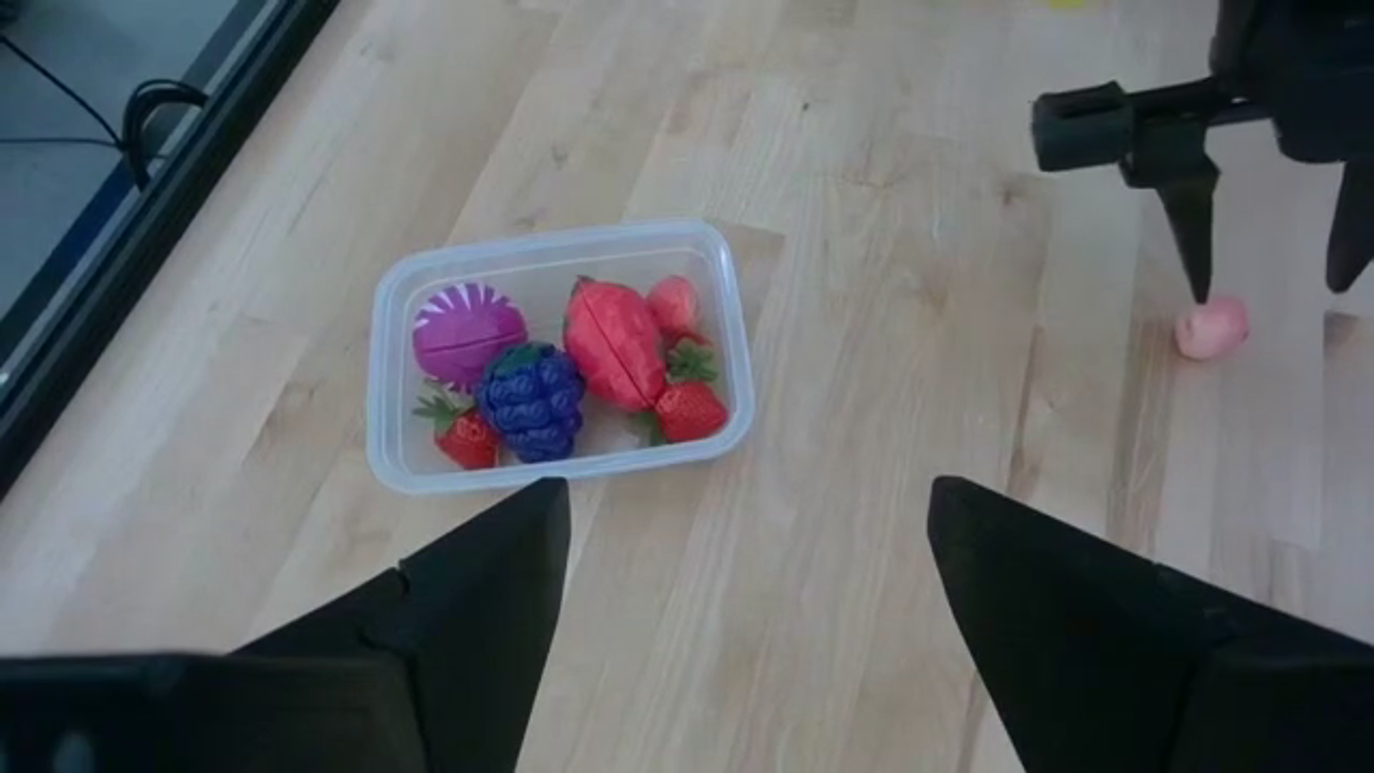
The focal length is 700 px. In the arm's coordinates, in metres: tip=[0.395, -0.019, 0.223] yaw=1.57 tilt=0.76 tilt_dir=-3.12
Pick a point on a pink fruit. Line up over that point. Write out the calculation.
Pink fruit: at (469, 323)
Where the gripper would land: (728, 633)
Error right in the image ≈ -0.122 m
Error up in the image ≈ 0.139 m
Image right, in the arm's axes = (cos(yaw), sin(yaw)) = (cos(1.57), sin(1.57)) = (0.001, 1.000)
Image up, in the arm's axes = (-sin(yaw), cos(yaw)) = (-1.000, 0.001)
Move = error right × image right + error up × image up = -0.122 × (0.001, 1.000) + 0.139 × (-1.000, 0.001) = (-0.139, -0.122) m
New position = tip + move = (0.395, -0.019) + (-0.139, -0.122) = (0.256, -0.141) m
Distance to move = √((-0.139)² + (-0.122)²) = 0.185 m
Lined up to begin with (within 0.02 m)? 0.185 ≥ 0.02, so no
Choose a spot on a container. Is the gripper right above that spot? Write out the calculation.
Container: at (632, 254)
Where the gripper would land: (728, 633)
Error right in the image ≈ -0.045 m
Error up in the image ≈ 0.180 m
Image right, in the arm's axes = (cos(yaw), sin(yaw)) = (cos(1.57), sin(1.57)) = (0.001, 1.000)
Image up, in the arm's axes = (-sin(yaw), cos(yaw)) = (-1.000, 0.001)
Move = error right × image right + error up × image up = -0.045 × (0.001, 1.000) + 0.180 × (-1.000, 0.001) = (-0.180, -0.045) m
New position = tip + move = (0.395, -0.019) + (-0.180, -0.045) = (0.215, -0.064) m
Distance to move = √((-0.180)² + (-0.045)²) = 0.186 m
Lined up (within 0.02 m)? 0.186 ≥ 0.02, so no
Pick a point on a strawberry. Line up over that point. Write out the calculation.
Strawberry: at (464, 436)
Where the gripper would land: (728, 633)
Error right in the image ≈ -0.123 m
Error up in the image ≈ 0.087 m
Image right, in the arm's axes = (cos(yaw), sin(yaw)) = (cos(1.57), sin(1.57)) = (0.001, 1.000)
Image up, in the arm's axes = (-sin(yaw), cos(yaw)) = (-1.000, 0.001)
Move = error right × image right + error up × image up = -0.123 × (0.001, 1.000) + 0.087 × (-1.000, 0.001) = (-0.087, -0.123) m
New position = tip + move = (0.395, -0.019) + (-0.087, -0.123) = (0.308, -0.142) m
Distance to move = √((-0.087)² + (-0.123)²) = 0.151 m
Lined up to begin with (within 0.02 m)? 0.151 ≥ 0.02, so no
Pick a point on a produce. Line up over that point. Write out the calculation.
Produce: at (531, 387)
Where the gripper would land: (728, 633)
Error right in the image ≈ -0.086 m
Error up in the image ≈ 0.101 m
Image right, in the arm's axes = (cos(yaw), sin(yaw)) = (cos(1.57), sin(1.57)) = (0.001, 1.000)
Image up, in the arm's axes = (-sin(yaw), cos(yaw)) = (-1.000, 0.001)
Move = error right × image right + error up × image up = -0.086 × (0.001, 1.000) + 0.101 × (-1.000, 0.001) = (-0.101, -0.086) m
New position = tip + move = (0.395, -0.019) + (-0.101, -0.086) = (0.294, -0.105) m
Distance to move = √((-0.101)² + (-0.086)²) = 0.133 m
Lined up to begin with (within 0.02 m)? 0.133 ≥ 0.02, so no
